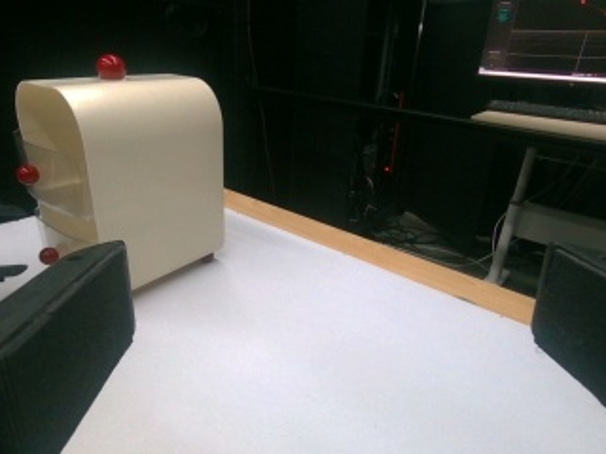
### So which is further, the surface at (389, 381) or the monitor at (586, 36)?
the monitor at (586, 36)

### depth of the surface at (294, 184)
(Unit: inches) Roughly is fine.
roughly 75 inches

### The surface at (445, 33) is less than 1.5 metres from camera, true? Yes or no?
no

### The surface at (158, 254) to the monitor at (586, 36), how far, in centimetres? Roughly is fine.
roughly 156 centimetres

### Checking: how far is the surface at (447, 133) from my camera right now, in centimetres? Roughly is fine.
roughly 200 centimetres

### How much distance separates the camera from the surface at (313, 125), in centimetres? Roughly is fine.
roughly 179 centimetres

